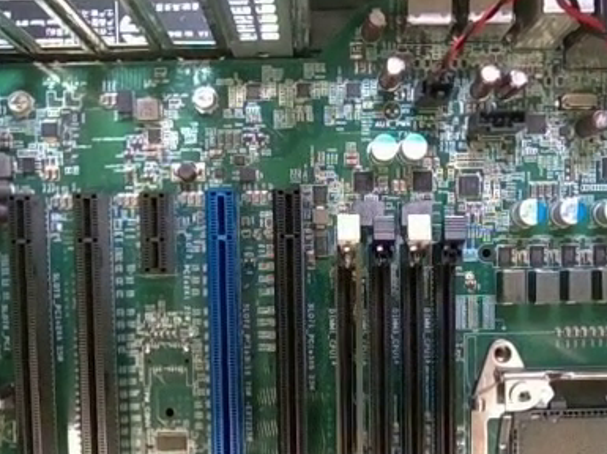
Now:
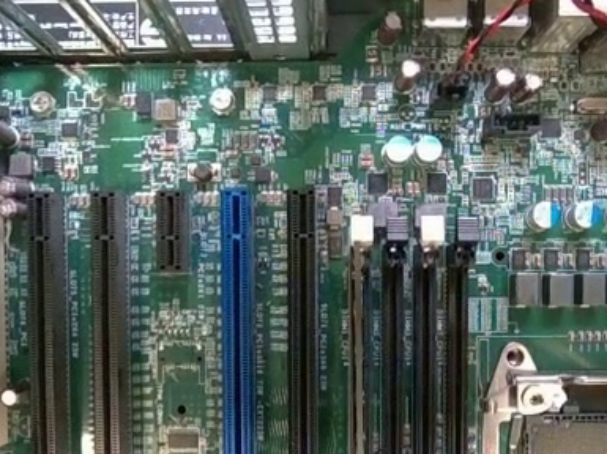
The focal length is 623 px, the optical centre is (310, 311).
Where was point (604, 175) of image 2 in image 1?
[589, 171]
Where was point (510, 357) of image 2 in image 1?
[497, 353]
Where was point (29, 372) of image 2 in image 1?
[13, 377]
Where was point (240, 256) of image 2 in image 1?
[226, 257]
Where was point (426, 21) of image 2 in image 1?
[410, 17]
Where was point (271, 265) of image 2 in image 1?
[258, 265]
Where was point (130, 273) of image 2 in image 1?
[114, 275]
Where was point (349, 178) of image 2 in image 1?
[334, 177]
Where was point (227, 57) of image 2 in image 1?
[209, 55]
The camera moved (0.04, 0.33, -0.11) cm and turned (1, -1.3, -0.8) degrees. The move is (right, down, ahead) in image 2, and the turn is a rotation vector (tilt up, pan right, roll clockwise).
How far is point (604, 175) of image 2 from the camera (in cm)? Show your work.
In image 1: (589, 171)
Lens distortion: small
Without the rotation = (589, 171) rotated by (-1, 1.3, 0.8) degrees = (607, 185)
Shift in y = 185 - 175 = 10 px
Pixels from centre = 185 - 311 = -126 px
Depth = (focal length × move down - pixels from centre × move ahead) / shift = (623 × 0.33 - (-126) × (-0.11)) / 10 = (205.59 - 13.86) / 10 = 191.73 / 10 = 19.2 cm
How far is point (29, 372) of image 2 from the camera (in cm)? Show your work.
In image 1: (13, 377)
Lens distortion: small
Without the rotation = (13, 377) rotated by (-1, 1.3, 0.8) degrees = (29, 383)
Shift in y = 383 - 372 = 11 px
Pixels from centre = 383 - 311 = 72 px
Depth = (focal length × move down - pixels from centre × move ahead) / shift = (623 × 0.33 - 72 × (-0.11)) / 11 = (205.59 - (-7.92)) / 11 = 213.51 / 11 = 19.4 cm
